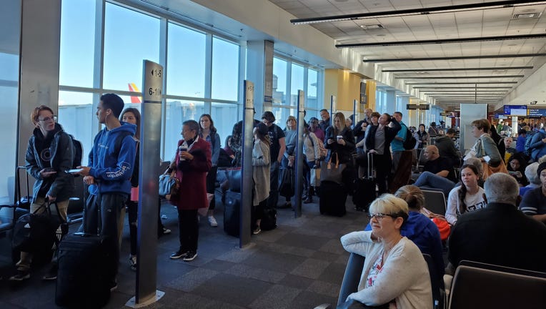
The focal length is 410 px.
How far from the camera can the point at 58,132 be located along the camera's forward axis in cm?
373

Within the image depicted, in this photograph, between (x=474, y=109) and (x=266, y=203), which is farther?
(x=474, y=109)

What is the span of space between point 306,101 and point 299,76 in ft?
3.69

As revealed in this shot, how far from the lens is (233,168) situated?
5270 mm

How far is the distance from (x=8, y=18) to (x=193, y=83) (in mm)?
4126

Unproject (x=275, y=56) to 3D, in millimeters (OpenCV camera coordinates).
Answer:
(73, -2837, 11922)

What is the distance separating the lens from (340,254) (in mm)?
4398

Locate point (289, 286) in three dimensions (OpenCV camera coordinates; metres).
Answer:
(0.14, 1.12, 3.49)

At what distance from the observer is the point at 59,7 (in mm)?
5367

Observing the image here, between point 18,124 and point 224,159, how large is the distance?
9.67 ft

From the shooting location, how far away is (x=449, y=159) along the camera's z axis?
5.23 metres

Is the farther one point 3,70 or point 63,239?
point 3,70

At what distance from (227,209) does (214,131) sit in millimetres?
1240

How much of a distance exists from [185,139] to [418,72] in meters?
17.2

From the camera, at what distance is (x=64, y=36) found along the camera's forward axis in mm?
5914

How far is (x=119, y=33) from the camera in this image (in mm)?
6895

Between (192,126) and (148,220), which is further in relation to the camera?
(192,126)

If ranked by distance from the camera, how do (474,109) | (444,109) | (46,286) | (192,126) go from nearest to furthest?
1. (46,286)
2. (192,126)
3. (474,109)
4. (444,109)

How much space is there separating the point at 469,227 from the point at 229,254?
8.64 feet

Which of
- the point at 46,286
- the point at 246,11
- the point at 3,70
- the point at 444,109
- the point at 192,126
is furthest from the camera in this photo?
the point at 444,109

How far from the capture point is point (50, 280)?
3.51m

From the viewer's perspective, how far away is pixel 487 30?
11055mm

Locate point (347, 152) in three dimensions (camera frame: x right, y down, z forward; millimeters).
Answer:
(1171, -28, 6430)
